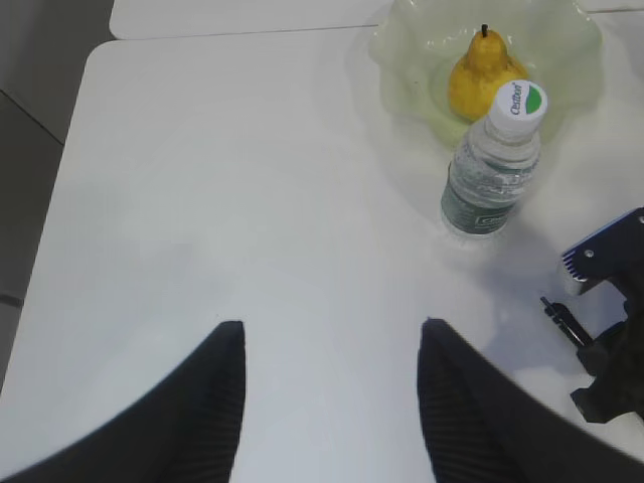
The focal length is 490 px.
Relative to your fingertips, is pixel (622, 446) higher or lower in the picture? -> lower
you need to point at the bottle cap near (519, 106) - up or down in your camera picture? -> up
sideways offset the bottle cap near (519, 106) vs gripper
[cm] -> right 11.6 cm
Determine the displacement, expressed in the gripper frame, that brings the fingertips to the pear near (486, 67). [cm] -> right 14.2 cm, then up 4.4 cm, then forward 36.6 cm
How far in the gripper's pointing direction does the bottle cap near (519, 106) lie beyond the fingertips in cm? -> around 20.8 cm
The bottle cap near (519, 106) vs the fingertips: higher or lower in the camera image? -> higher
